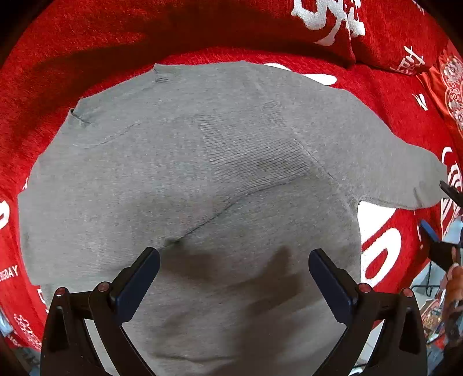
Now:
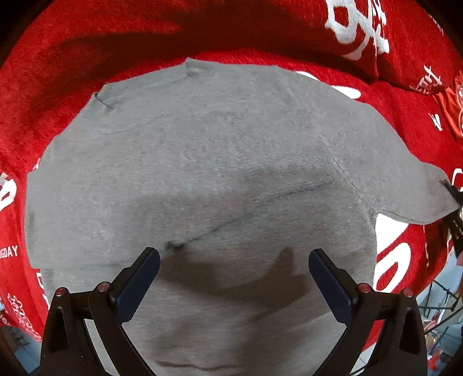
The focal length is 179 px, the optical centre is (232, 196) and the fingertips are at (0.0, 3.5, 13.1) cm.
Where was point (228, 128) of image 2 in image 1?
[195, 131]
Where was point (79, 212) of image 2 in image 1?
[68, 227]
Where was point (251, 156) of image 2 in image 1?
[219, 156]
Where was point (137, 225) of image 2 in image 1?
[120, 234]
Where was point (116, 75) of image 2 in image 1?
[90, 89]
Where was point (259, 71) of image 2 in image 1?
[227, 68]
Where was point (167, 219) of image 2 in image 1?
[145, 226]
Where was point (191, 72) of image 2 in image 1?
[159, 78]
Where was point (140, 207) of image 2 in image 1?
[120, 217]
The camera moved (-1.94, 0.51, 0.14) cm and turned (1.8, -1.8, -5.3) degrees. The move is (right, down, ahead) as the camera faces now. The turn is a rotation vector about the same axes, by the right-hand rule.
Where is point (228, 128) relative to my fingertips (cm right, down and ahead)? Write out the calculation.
In image 1: (195, 131)
Lens distortion: too large to triangulate
Depth by eye ~ 15.7 cm
Right of the camera ~ -0.4 cm
Down from the camera ~ -6.2 cm
From the fingertips = (right, down, depth) - fingertips = (-0.4, -6.2, 15.7) - (0.0, 3.5, 13.1) = (-0.4, -9.7, 2.6) cm
Would closing now pinch that exact spot? no
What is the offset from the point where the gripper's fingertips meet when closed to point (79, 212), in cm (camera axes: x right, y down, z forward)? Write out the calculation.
In image 1: (68, 227)
Lens distortion: too large to triangulate
Depth by eye ~ 14.2 cm
Right of the camera ~ -16.9 cm
Down from the camera ~ 1.8 cm
From the fingertips = (right, down, depth) - fingertips = (-16.9, 1.8, 14.2) - (0.0, 3.5, 13.1) = (-16.9, -1.7, 1.1) cm
Would closing now pinch that exact spot? no
